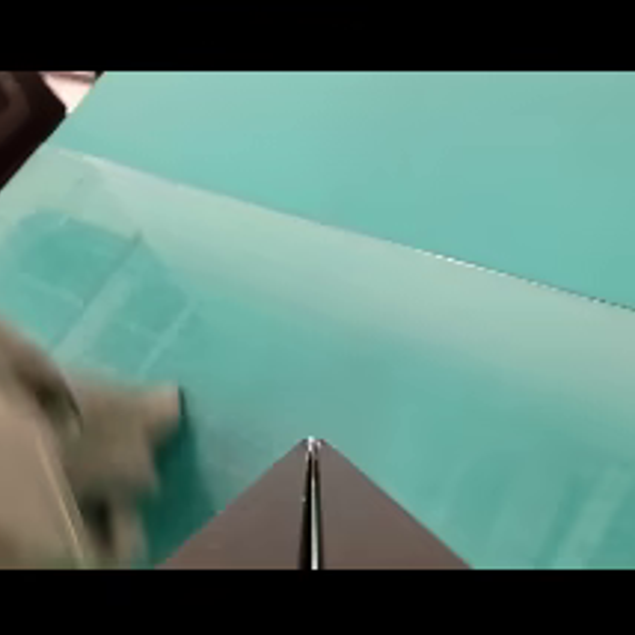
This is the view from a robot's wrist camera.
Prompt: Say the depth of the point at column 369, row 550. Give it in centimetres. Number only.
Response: 11.2

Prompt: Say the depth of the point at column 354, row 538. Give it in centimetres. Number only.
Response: 12.0

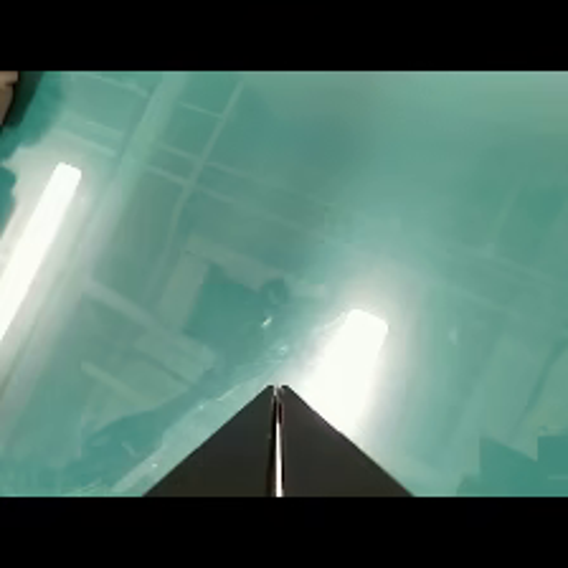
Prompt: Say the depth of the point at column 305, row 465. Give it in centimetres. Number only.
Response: 12.8

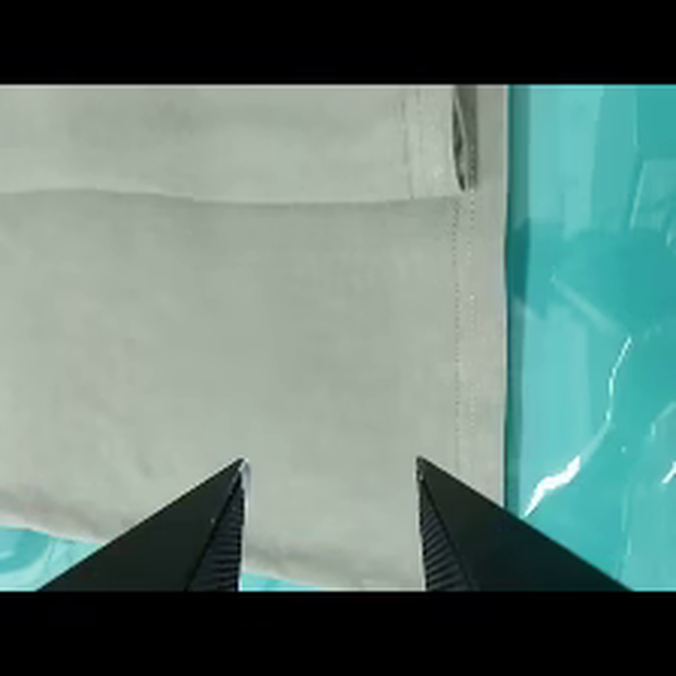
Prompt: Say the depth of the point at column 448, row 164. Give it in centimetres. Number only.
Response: 25.4

